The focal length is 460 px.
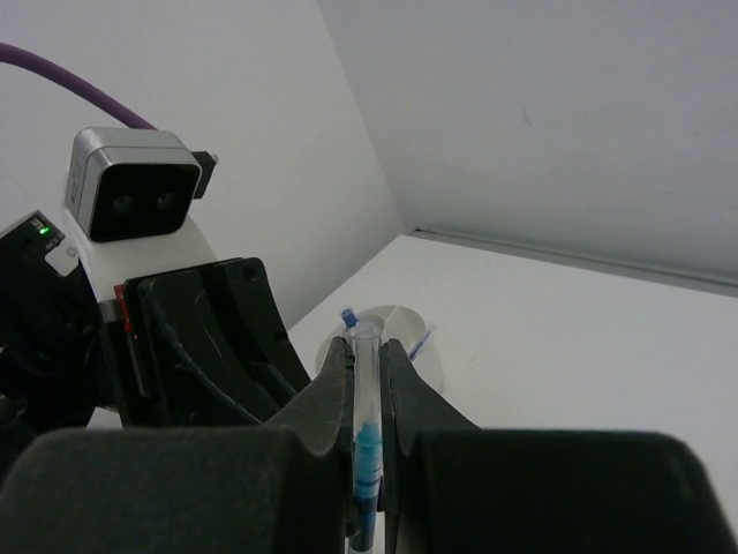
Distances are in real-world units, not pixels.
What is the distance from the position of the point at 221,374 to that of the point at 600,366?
1.564 ft

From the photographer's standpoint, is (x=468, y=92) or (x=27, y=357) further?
(x=468, y=92)

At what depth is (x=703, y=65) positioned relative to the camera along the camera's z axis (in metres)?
0.481

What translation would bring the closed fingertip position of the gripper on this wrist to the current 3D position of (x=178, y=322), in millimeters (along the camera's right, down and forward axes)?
(-73, -7, 24)

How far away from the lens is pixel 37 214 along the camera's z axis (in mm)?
219

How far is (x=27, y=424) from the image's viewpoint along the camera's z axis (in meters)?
0.232

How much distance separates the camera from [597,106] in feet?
1.918

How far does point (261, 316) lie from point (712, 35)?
547 millimetres

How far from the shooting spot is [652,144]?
0.566 m

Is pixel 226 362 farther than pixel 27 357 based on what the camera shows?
No

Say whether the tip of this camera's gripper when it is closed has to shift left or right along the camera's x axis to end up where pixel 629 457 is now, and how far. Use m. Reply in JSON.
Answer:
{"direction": "right", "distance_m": 0.021}

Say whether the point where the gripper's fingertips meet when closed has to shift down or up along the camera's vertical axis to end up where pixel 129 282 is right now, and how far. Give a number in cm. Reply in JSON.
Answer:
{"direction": "up", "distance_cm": 2.3}

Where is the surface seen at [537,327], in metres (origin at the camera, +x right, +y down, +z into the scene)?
(0.219, 0.063, 0.607)

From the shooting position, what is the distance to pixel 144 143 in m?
0.175

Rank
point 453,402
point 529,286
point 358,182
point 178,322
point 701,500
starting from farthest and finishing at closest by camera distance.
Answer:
point 358,182 > point 529,286 > point 453,402 > point 178,322 > point 701,500

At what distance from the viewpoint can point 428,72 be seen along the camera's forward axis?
0.738 m

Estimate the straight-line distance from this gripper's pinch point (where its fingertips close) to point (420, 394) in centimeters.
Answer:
5.4

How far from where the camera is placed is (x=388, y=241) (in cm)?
102.8

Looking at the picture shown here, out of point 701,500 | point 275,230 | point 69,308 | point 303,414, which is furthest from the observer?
point 275,230

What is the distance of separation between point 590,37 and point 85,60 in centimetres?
65.9

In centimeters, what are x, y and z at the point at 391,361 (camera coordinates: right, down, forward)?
(0.4, 2.1, 11.9)

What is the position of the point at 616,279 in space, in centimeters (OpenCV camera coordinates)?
(33.4, 0.0, 62.3)

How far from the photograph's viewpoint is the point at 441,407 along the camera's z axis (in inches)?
3.48

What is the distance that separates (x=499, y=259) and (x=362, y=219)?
0.332m

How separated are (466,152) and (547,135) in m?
0.158

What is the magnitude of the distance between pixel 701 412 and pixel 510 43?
503 millimetres

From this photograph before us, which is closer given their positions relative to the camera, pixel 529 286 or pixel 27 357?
pixel 27 357
